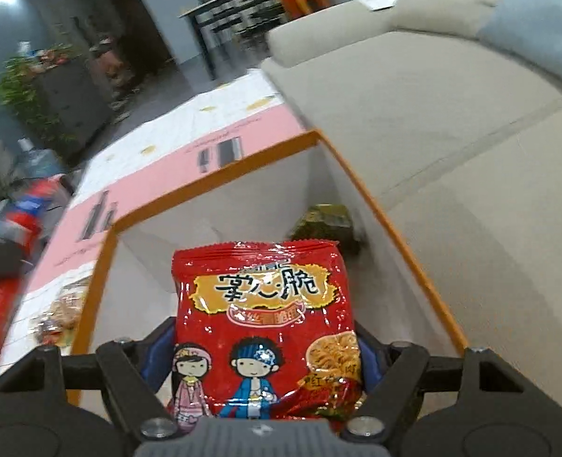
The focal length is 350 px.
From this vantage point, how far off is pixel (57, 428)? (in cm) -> 4.6 centimeters
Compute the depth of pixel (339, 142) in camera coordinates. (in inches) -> 19.2 inches
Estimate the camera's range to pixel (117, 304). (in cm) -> 25.6 centimeters
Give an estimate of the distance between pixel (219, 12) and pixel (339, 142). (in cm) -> 352.0 centimeters
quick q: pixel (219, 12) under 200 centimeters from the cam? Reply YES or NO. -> NO
